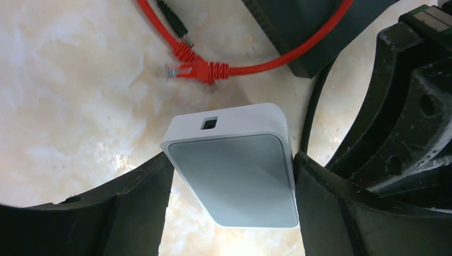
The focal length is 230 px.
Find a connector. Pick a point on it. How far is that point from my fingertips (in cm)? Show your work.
Where the fingertips would meet: at (229, 158), depth ≈ 14.9 cm
Connector: at (204, 71), depth ≈ 15.4 cm
Forward = object depth − fingertip depth = 15.4 − 14.9 = 0.5 cm
Right of the fingertips ≈ -1.7 cm
Down from the fingertips ≈ -5.7 cm
Straight-line distance = √(forward² + right² + down²) = √(0.5² + (-1.7)² + (-5.7)²) = 6.0 cm
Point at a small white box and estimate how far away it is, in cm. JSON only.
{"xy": [226, 148], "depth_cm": 11.6}
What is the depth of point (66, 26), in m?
0.15
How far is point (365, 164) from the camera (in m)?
0.12
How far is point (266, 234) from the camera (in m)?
0.24
